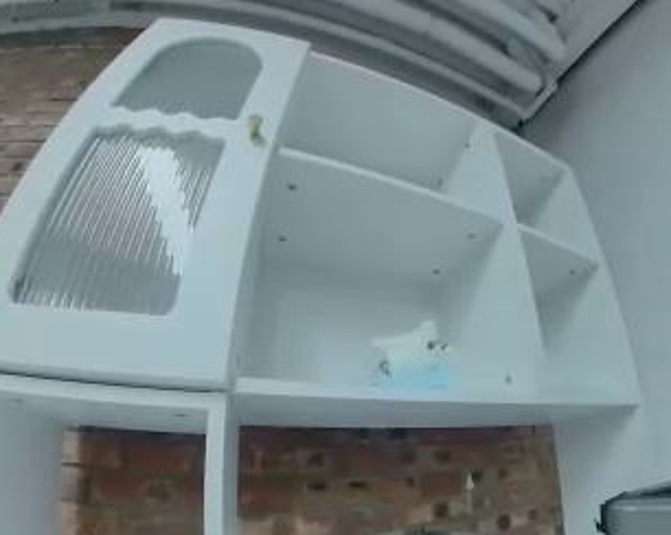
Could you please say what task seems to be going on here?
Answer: It seems to involve placing an item on a shelf or picking it up from there.
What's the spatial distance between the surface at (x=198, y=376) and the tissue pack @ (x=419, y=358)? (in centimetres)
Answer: 24.9
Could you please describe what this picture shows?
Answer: A white shelving unit with a ribbed-glass cabinet door and several open compartments stands against a brick wall beneath white pipes, with a small white and light blue item on one shelf.
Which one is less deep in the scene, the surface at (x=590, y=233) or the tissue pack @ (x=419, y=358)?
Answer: tissue pack @ (x=419, y=358)
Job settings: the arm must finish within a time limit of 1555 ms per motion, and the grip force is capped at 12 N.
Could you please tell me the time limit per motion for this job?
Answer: The time limit per motion is 1555 ms.
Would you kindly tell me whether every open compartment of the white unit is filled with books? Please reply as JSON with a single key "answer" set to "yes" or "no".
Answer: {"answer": "no"}
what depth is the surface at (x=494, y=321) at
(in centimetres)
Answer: 50.6
